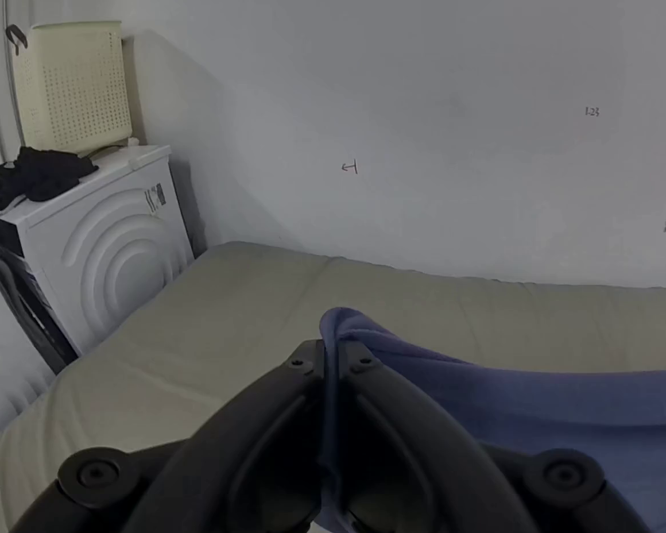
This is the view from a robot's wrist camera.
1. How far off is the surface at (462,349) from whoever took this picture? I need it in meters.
Approximately 0.655 meters.
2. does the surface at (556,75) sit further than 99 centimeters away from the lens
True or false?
False.
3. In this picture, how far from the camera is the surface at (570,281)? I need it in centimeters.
Approximately 82.7 centimeters.
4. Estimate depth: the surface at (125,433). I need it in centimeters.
Approximately 50.1 centimeters.
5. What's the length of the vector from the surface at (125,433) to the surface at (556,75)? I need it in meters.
Approximately 1.200 meters.
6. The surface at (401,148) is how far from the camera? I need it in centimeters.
Approximately 80.6 centimeters.
